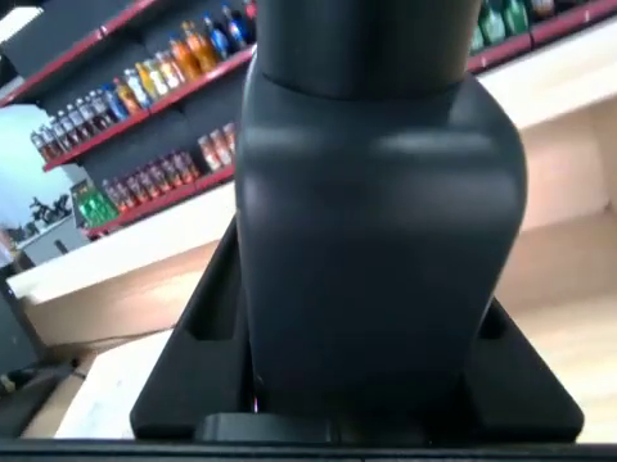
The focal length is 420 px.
Give the depth of the spot at <91, 327> relative to the camera.
722 millimeters
Quick one: the spot at <111, 392> or the spot at <243, 158>, which is farther out from the camera?
the spot at <111, 392>
Is the spot at <593, 375> farther from the camera than the spot at <3, 141>, or is it the other way around?
the spot at <3, 141>
What depth would a depth sensor at the camera report for the spot at <557, 433>?
68 millimeters
